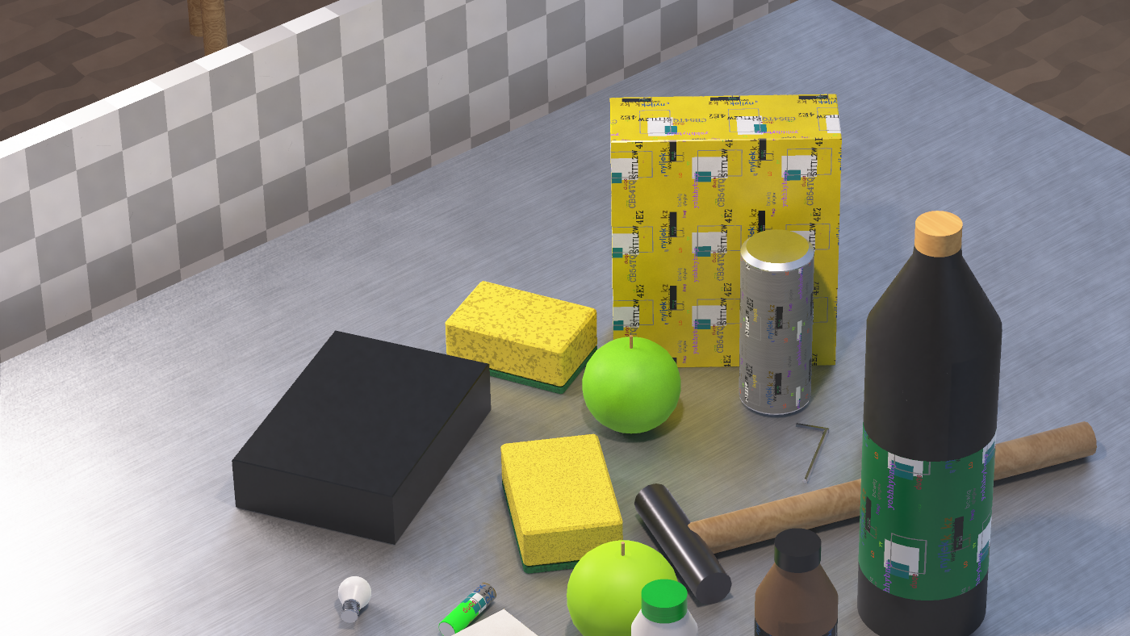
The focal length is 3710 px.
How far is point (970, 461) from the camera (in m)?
2.425
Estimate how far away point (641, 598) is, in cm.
240.4
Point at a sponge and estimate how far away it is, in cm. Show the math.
Location: (558, 500)
Opposite edges: (509, 513), (611, 487)
Size in the image = sqrt((611 - 509)^2 + (513 - 487)^2) = 105 px
True size: about 7.4 cm
Distance from the camera = focal length * true size / size in the image = 3710 * 7.4 / 105 = 261.5 cm
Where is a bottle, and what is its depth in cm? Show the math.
Location: (928, 442)
Opposite edges: (863, 421), (996, 426)
Size in the image = sqrt((996 - 863)^2 + (426 - 421)^2) = 133 px
True size: about 8.7 cm
Distance from the camera = focal length * true size / size in the image = 3710 * 8.7 / 133 = 242.7 cm
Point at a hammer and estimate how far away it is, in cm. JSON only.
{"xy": [812, 509], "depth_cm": 259.7}
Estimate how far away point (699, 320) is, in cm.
275.5
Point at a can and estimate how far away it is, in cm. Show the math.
Location: (776, 322)
Opposite edges: (775, 415), (777, 229)
Size in the image = sqrt((777 - 775)^2 + (415 - 229)^2) = 186 px
True size: about 14.0 cm
Distance from the camera = focal length * true size / size in the image = 3710 * 14.0 / 186 = 279.2 cm
